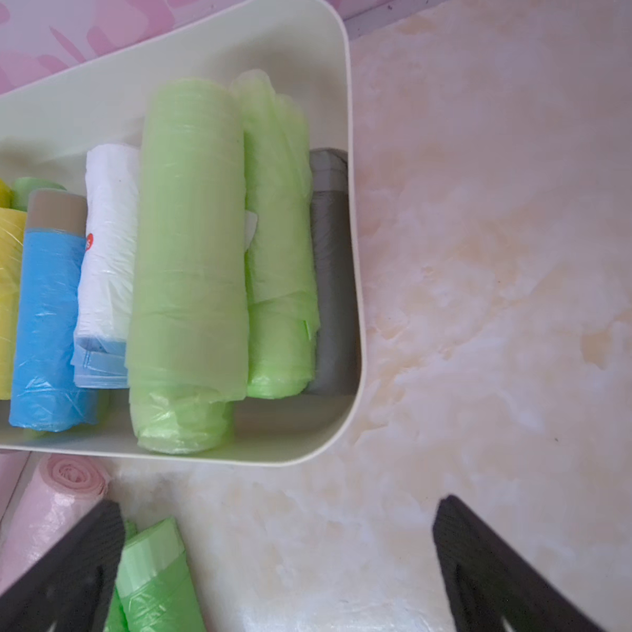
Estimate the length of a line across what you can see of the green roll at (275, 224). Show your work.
True size ≈ 16.1 cm
Edge pixels: (268, 77), (285, 396)
Size in pixels = sqrt((285 - 268)^2 + (396 - 77)^2) = 319 px
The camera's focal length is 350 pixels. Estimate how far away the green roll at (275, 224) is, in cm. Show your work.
Depth = focal length * true size / size in pixels = 350 * 16.1 / 319 = 17.7 cm
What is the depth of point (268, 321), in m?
0.176
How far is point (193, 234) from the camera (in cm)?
15.3
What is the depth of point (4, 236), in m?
0.256
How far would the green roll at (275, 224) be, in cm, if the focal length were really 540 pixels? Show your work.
Depth = focal length * true size / size in pixels = 540 * 16.1 / 319 = 27.3 cm
